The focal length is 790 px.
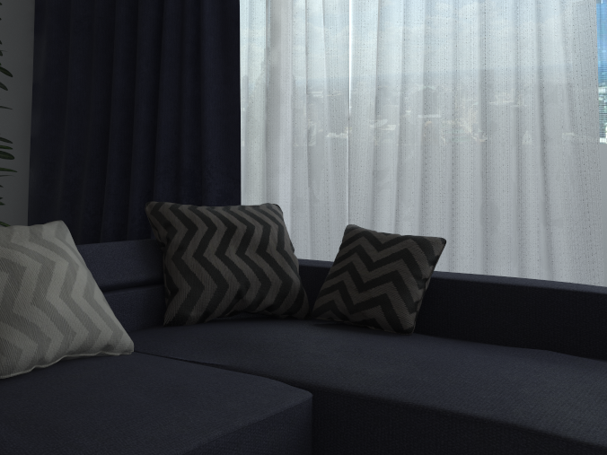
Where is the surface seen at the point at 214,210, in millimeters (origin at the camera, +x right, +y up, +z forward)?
(-343, 65, 3054)

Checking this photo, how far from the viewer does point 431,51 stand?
138 inches

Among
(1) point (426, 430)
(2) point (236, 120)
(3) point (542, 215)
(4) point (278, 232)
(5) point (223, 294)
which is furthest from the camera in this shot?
(2) point (236, 120)

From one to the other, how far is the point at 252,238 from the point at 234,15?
4.95ft

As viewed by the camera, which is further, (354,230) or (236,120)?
(236,120)

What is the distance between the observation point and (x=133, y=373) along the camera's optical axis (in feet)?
7.02

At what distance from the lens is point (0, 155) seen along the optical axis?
13.2ft

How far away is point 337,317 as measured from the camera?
2.88 meters

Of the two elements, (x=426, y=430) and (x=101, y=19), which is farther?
(x=101, y=19)

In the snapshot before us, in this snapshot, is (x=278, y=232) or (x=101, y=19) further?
(x=101, y=19)

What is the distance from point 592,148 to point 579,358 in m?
1.05

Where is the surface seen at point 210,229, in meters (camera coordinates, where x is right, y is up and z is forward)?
(-0.35, -0.01, 2.98)

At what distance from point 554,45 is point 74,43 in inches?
108

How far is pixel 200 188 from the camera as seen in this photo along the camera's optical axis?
424cm

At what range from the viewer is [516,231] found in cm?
339

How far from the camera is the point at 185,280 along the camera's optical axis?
2861 mm

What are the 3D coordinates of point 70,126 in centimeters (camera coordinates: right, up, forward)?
(-139, 60, 461)

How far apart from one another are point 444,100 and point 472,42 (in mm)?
285

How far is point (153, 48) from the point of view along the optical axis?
4.29m

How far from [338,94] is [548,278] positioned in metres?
1.26

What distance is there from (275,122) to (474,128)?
101 centimetres

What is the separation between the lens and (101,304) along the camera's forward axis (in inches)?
92.8

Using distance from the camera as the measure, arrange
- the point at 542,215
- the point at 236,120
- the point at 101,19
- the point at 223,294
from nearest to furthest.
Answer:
the point at 223,294 → the point at 542,215 → the point at 236,120 → the point at 101,19
